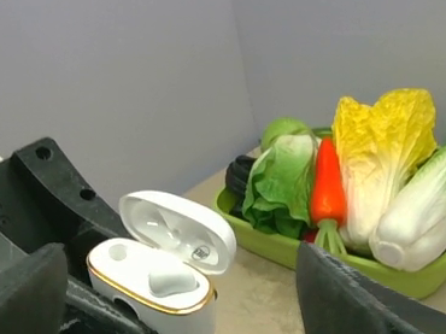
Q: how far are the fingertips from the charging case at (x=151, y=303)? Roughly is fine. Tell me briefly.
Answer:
My estimate: 2 cm.
